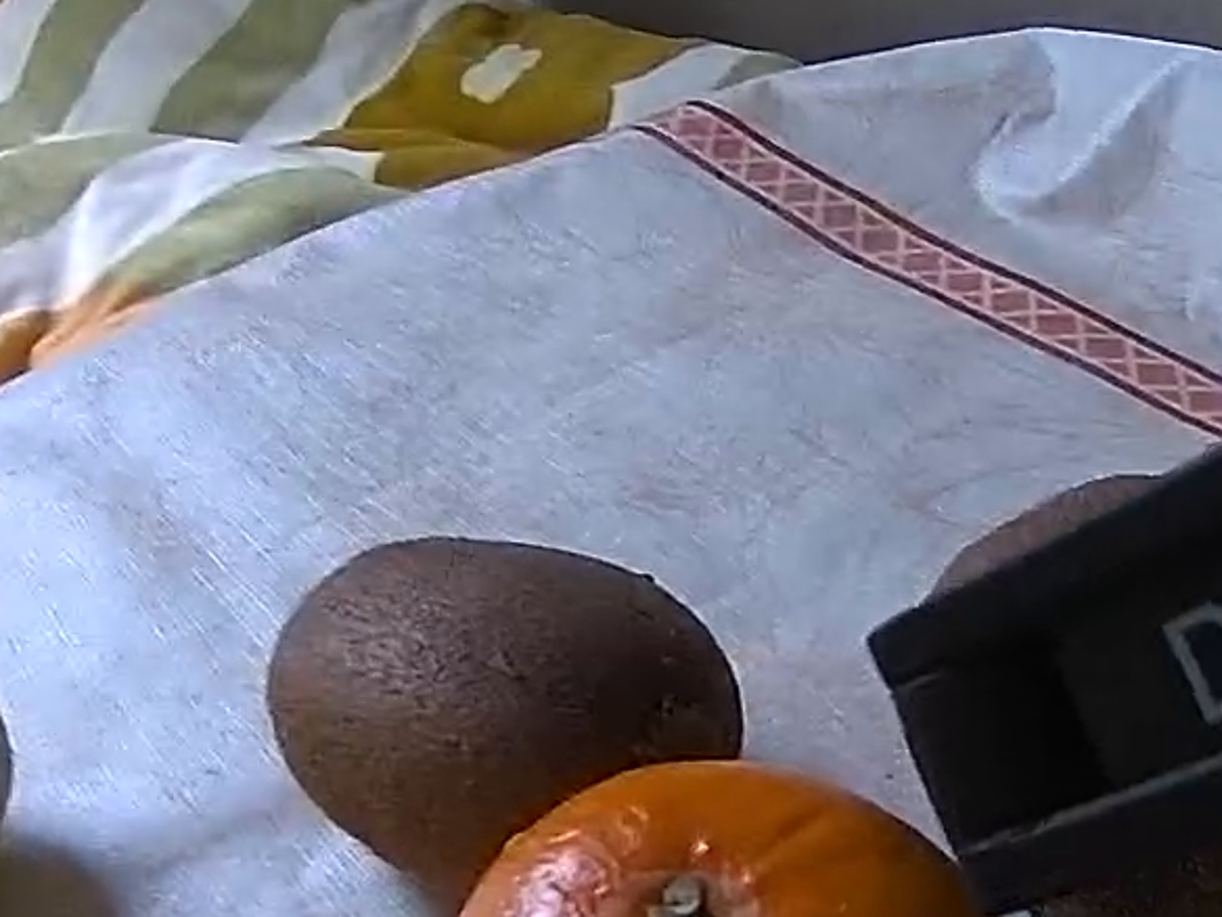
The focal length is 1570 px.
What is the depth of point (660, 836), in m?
0.13
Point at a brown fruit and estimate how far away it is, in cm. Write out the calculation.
Pixel: (457, 681)
Edges: (297, 781), (666, 594)
Size in pixels = sqrt((666 - 297)^2 + (781 - 594)^2) = 414 px
Physical size ≈ 5.0 cm
Depth = focal length * physical size / size in pixels = 1570 * 5.0 / 414 = 19.0 cm
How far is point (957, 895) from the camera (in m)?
0.13
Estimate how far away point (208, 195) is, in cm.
74.6
